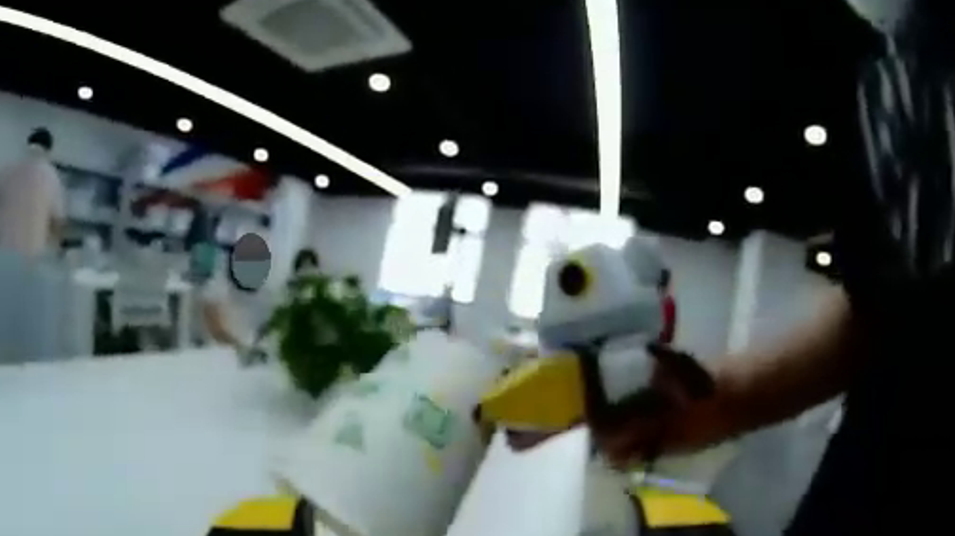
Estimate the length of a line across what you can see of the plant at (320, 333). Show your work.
True size: about 24.5 cm
Edges: (284, 366), (365, 294)
Apparent size = sqrt((365 - 284)^2 + (366 - 294)^2) = 108 px
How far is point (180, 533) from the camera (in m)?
0.350
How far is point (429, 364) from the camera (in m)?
0.148
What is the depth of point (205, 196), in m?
4.599
